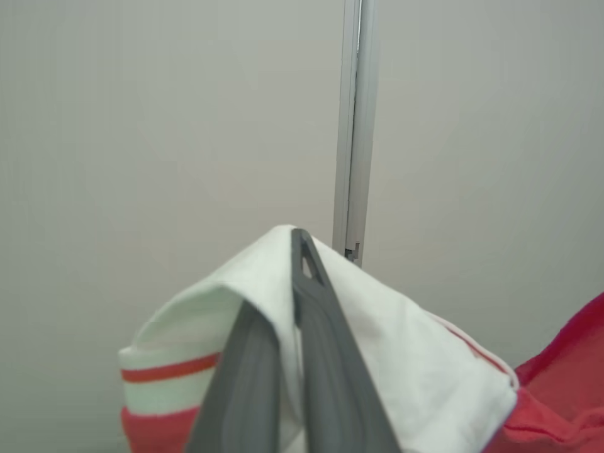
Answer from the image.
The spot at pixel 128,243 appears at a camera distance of 0.504 metres.
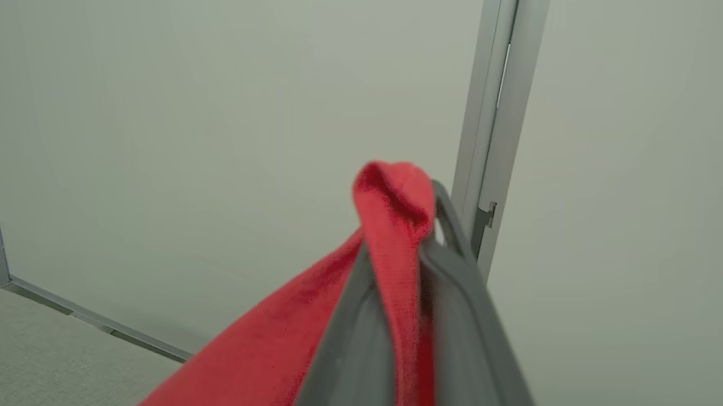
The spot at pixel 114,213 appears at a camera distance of 0.808 metres.
